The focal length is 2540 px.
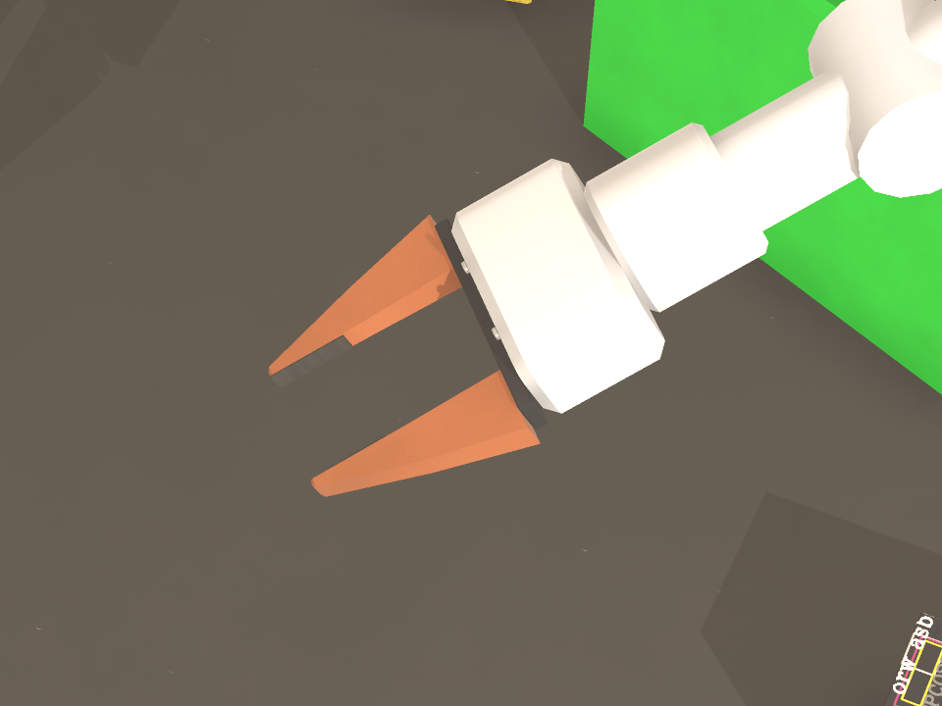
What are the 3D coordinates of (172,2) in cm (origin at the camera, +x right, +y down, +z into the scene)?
(-16.6, -19.5, 141.3)

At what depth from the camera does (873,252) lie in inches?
48.24

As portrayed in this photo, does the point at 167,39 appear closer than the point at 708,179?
No

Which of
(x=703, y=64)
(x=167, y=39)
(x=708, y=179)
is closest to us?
(x=708, y=179)

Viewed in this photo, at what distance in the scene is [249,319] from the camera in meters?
1.260

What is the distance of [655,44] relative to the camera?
1.272 metres

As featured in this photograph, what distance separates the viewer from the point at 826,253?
1.254 m

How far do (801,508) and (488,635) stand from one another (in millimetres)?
166

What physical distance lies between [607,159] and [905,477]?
250mm

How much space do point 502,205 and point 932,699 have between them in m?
0.278

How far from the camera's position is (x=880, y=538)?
1.182 meters

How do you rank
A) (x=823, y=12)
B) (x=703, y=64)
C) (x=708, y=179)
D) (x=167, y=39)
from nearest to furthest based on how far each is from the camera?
1. (x=708, y=179)
2. (x=823, y=12)
3. (x=703, y=64)
4. (x=167, y=39)

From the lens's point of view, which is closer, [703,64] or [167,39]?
[703,64]

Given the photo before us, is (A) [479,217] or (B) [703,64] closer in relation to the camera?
(A) [479,217]

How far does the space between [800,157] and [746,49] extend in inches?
11.79

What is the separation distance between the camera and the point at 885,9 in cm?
93.4

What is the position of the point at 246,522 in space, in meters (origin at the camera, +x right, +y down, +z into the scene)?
(-0.104, 0.078, 1.176)

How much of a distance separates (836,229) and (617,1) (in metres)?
0.162

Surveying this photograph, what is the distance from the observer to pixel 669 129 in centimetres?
130.1

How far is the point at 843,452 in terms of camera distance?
3.989ft

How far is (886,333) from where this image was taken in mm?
1251

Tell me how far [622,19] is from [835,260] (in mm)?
164

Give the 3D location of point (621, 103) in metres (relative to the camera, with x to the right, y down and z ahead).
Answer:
(0.078, -0.130, 1.321)
